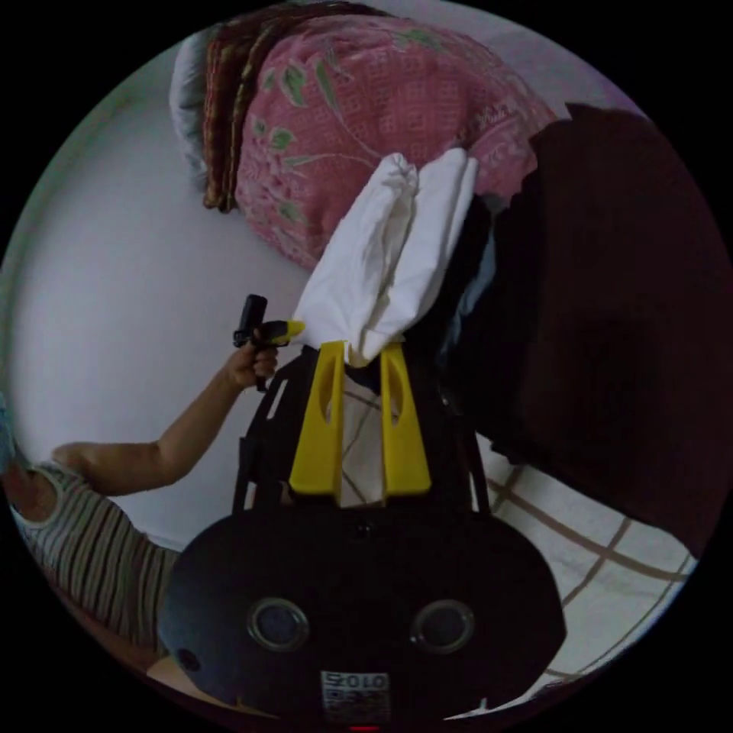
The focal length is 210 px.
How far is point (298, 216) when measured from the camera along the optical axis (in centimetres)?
67.6

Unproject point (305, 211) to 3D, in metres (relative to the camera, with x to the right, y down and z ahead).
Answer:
(-0.227, -0.586, 0.624)

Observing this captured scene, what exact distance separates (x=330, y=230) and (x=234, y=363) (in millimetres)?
675

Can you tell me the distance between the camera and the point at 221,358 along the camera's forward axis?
106.5 centimetres

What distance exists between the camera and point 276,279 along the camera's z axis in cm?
113.5

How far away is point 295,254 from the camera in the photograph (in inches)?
41.58

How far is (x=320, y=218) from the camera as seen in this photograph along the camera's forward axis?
0.658m

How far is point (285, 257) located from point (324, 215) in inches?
23.95

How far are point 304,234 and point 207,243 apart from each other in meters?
0.689

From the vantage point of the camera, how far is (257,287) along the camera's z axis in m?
1.097

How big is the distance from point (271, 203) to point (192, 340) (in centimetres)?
84.2

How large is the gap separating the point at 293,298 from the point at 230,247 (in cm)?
50.6

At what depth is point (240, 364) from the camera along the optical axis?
1.174 feet

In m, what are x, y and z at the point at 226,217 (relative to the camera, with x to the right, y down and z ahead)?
(-0.846, -0.938, 0.902)

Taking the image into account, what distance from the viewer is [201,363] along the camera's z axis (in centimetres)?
100.9

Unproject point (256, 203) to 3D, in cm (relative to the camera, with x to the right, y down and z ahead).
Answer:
(-50.1, -76.4, 69.7)

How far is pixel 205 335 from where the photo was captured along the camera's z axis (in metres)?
0.996

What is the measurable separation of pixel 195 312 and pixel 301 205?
0.855m
